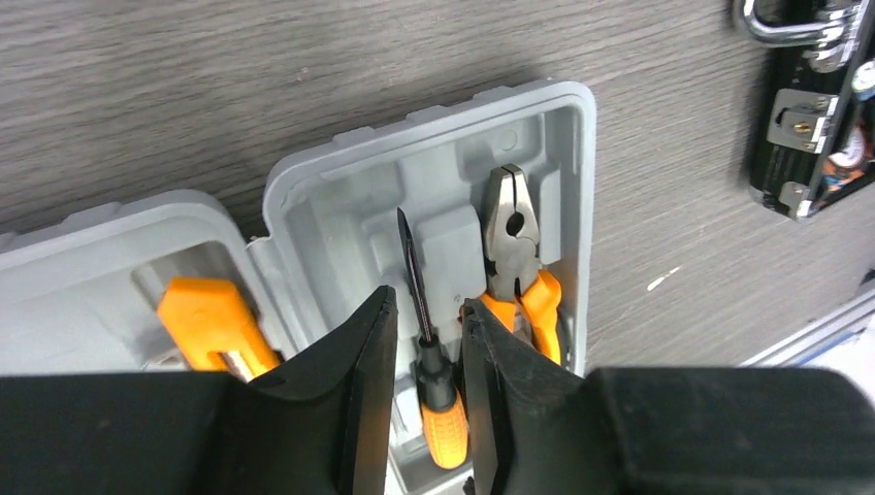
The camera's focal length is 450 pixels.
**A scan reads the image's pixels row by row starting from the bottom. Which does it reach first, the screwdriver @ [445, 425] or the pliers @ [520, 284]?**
the screwdriver

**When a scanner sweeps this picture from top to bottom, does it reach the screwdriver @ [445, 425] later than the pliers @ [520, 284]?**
yes

